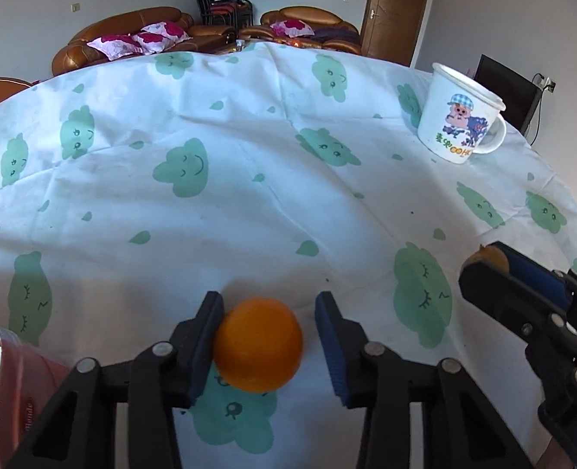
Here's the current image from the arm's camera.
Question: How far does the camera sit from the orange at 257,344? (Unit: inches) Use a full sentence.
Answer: Seen from the camera, the orange at 257,344 lies at a depth of 3.4 in.

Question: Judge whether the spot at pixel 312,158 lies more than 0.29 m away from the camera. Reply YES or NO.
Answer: NO

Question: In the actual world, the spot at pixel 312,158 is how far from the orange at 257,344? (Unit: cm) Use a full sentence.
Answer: The 3D distance between the spot at pixel 312,158 and the orange at 257,344 comes to 16.0 cm.

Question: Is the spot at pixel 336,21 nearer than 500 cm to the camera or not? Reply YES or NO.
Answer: YES

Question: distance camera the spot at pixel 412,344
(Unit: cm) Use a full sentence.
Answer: From where the picture was taken, the spot at pixel 412,344 is about 12.2 cm away.

